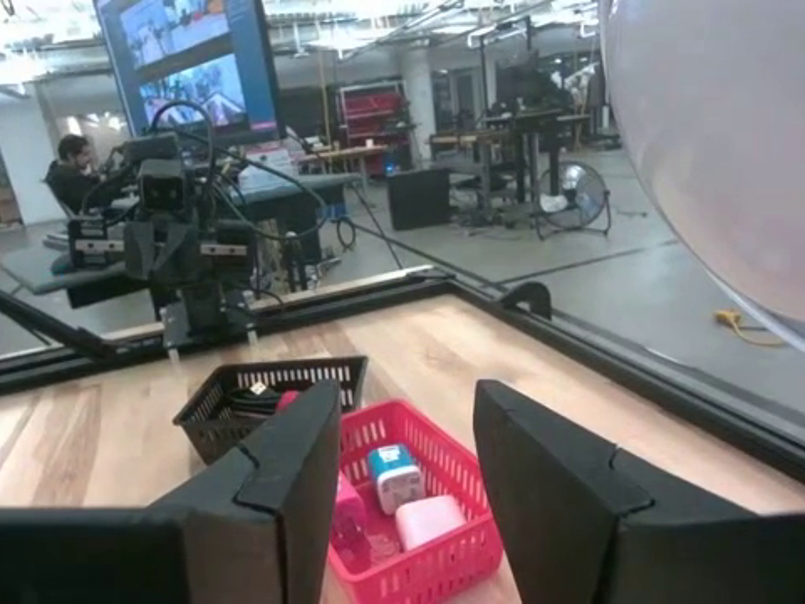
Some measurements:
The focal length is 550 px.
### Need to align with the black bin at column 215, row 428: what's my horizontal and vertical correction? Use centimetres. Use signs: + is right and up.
-12.9, -19.8

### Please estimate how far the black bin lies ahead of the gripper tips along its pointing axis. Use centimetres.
28.9

